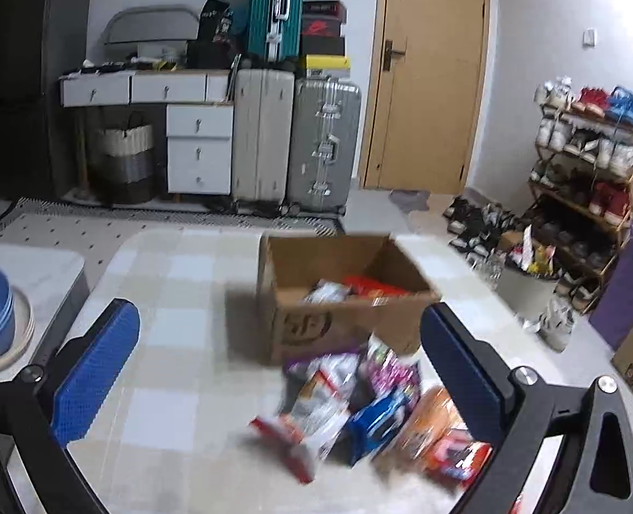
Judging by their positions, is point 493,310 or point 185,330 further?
point 493,310

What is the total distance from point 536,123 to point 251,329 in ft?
9.218

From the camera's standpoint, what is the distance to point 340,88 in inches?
70.56

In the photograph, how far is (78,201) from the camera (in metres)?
1.847

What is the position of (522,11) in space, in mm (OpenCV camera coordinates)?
(1996, -2089, 2001)

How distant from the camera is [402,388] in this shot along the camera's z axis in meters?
0.384

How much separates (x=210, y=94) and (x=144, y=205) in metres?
0.873

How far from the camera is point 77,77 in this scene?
1.458 metres

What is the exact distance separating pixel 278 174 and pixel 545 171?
1.811 metres

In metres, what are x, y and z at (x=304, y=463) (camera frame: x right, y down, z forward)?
(-0.007, 0.219, 0.304)

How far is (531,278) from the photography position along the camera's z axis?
3.803 feet

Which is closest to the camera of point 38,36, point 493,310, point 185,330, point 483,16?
point 185,330

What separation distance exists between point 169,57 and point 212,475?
7.715 ft

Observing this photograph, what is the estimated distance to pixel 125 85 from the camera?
61.58 inches

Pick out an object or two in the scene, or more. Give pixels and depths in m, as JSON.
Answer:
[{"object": "checked tabletop", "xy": [179, 327], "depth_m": 0.468}]

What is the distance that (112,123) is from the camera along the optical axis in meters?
1.816

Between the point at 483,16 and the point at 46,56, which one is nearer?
the point at 46,56

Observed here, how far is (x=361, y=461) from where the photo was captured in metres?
0.329
